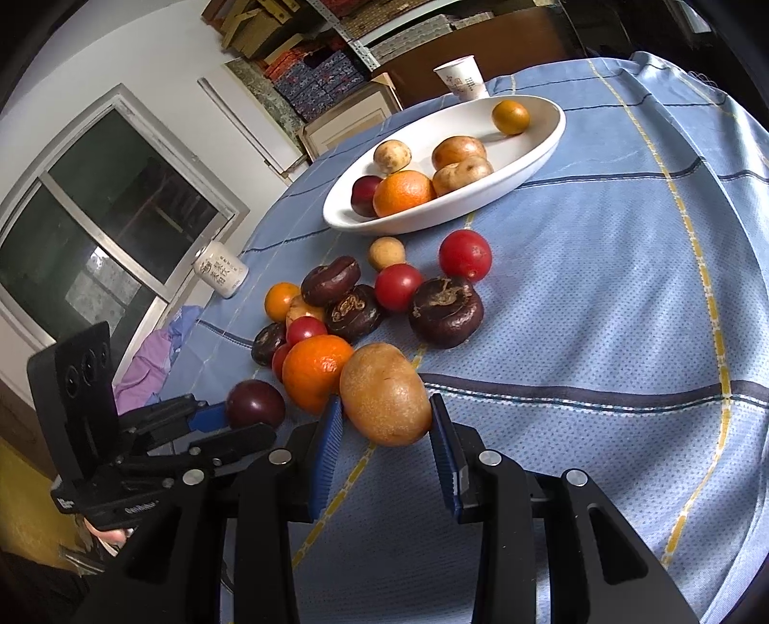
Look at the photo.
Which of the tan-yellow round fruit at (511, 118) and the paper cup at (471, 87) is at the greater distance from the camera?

the paper cup

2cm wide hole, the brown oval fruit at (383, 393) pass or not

no

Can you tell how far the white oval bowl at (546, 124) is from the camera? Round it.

~19cm

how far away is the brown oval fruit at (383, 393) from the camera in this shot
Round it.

~11cm

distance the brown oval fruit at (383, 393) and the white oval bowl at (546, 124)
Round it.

~27cm

